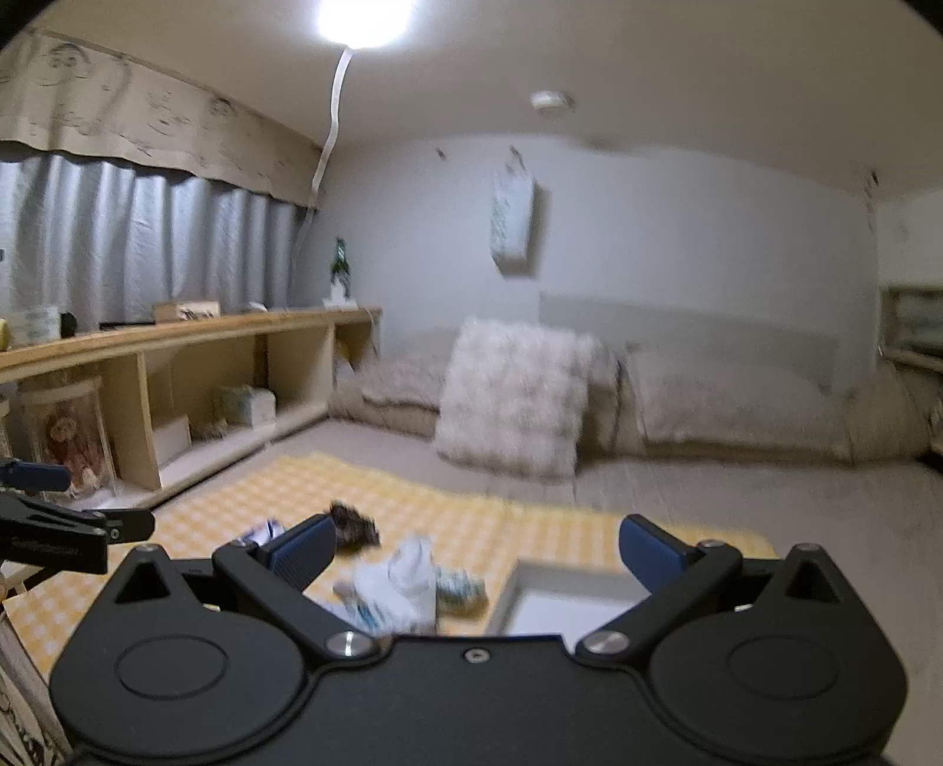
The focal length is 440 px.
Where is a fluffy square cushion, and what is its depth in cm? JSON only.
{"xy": [515, 381], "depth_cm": 101.0}
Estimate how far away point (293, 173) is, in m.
1.27
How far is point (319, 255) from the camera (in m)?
1.52
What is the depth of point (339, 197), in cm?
145.5
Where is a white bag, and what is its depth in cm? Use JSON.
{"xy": [512, 208], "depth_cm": 127.3}
